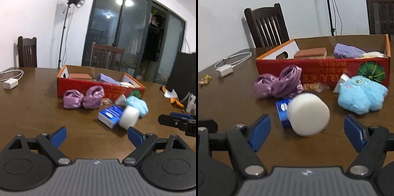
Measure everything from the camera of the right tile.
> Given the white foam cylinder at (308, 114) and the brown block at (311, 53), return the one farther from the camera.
brown block
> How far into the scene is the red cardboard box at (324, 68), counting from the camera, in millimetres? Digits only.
382
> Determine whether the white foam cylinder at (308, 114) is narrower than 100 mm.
Yes
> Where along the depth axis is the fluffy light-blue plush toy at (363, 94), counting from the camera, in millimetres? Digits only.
293
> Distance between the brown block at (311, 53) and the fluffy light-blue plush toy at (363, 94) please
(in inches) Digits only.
11.8
